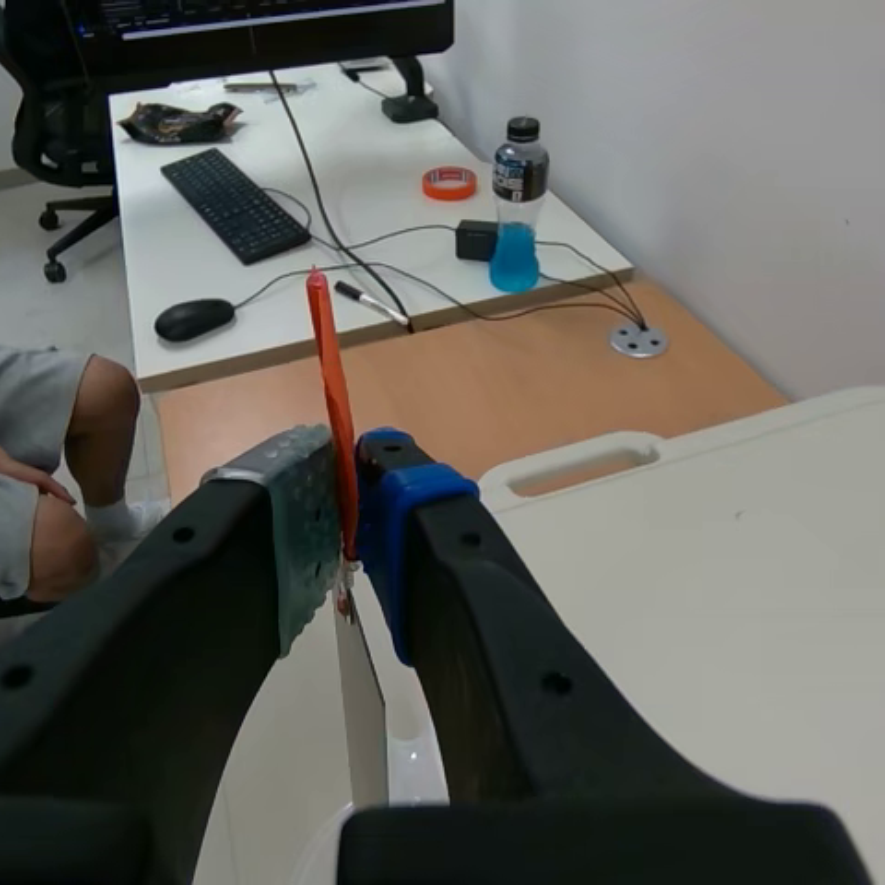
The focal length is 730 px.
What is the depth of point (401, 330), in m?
0.95
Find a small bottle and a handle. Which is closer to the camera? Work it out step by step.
Small bottle: at (524, 161), depth ~ 85.6 cm
Handle: at (504, 483), depth ~ 46.6 cm
Depths: 46.6 < 85.6
Closer to the camera: handle
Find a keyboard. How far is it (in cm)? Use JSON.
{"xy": [229, 201], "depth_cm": 117.8}
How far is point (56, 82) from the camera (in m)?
2.04
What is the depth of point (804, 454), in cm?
46.6
